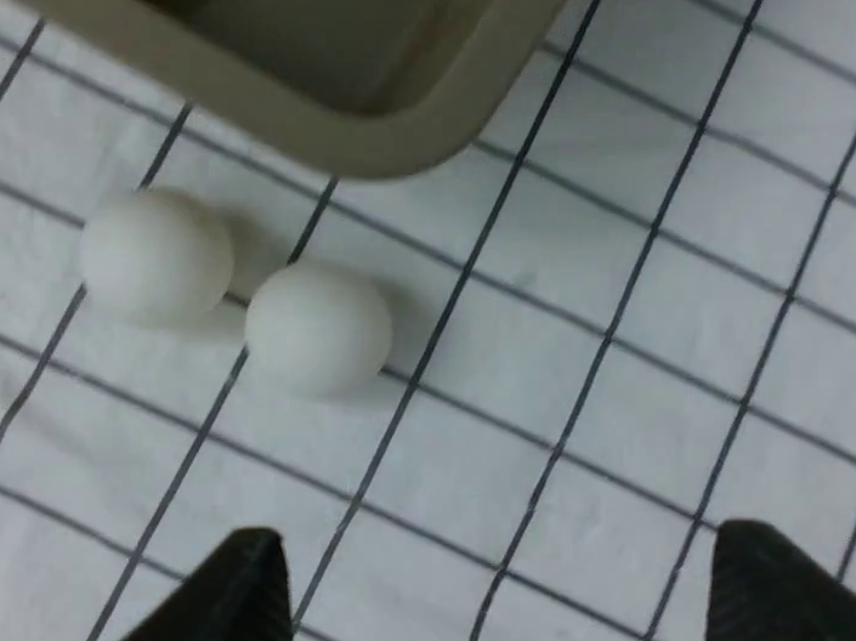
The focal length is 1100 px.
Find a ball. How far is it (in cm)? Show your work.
Pixel: (153, 238)
Edge pixels: (80, 257), (232, 257)
Size in the image = 232 - 80 = 152 px
Actual size: about 3.9 cm
Distance = focal length * actual size / size in the image = 1100 * 3.9 / 152 = 28.2 cm
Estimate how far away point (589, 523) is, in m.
0.330
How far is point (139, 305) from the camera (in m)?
0.288
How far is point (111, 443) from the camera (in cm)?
31.1
